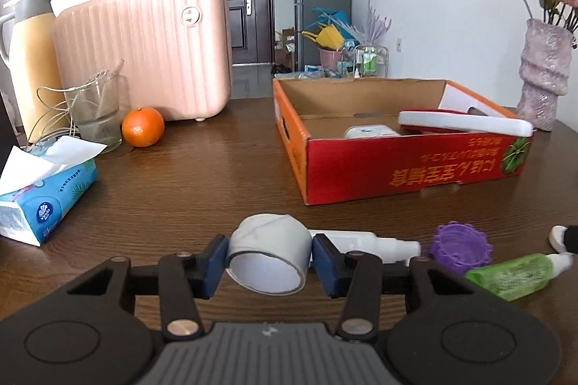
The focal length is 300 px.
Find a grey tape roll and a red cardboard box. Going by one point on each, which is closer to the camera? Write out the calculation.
Grey tape roll: at (269, 246), depth: about 13.0 cm
Red cardboard box: at (333, 169), depth: about 26.4 cm
Compare the depths: 13.0 < 26.4
Closer to the camera: grey tape roll
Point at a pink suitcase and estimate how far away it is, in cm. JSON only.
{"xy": [167, 25], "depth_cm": 38.8}
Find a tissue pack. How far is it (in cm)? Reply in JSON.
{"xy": [28, 214], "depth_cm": 21.2}
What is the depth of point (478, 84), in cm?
96.2
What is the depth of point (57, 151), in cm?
28.8
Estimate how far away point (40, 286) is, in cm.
18.8
